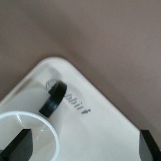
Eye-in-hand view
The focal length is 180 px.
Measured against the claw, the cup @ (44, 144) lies left.
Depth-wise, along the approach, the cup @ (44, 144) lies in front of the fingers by 10.7 centimeters.
